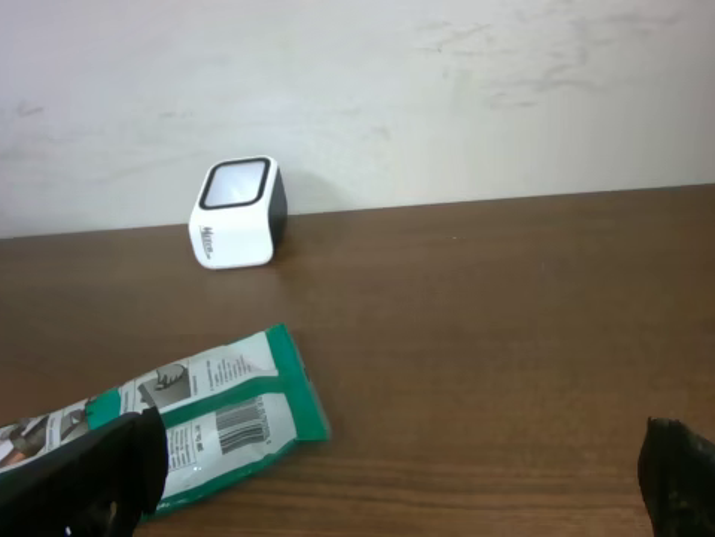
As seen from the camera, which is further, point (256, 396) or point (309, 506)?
point (256, 396)

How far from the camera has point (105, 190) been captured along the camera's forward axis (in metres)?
0.692

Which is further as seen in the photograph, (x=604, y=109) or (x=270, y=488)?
(x=604, y=109)

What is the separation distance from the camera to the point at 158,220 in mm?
701

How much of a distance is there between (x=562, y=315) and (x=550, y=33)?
31.1 cm

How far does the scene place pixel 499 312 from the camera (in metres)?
0.399

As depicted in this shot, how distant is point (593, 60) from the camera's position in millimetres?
500

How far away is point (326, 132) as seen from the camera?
1.952 feet

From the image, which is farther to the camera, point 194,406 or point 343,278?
point 343,278

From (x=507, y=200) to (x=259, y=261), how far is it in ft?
1.008

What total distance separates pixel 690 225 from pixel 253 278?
455 mm

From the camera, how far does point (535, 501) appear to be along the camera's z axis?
9.92 inches

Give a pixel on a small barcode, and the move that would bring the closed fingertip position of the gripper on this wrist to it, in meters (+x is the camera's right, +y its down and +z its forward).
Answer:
(239, 422), offset (-0.082, 0.066, 0.224)

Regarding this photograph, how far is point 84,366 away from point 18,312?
0.171 metres

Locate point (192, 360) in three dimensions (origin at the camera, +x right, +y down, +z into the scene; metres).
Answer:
(-0.127, 0.071, 0.385)

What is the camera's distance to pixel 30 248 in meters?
0.703

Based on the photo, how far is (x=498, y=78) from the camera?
52.7 centimetres

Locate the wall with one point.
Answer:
(514,90)

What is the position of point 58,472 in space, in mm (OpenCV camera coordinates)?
(-44, 30, 74)
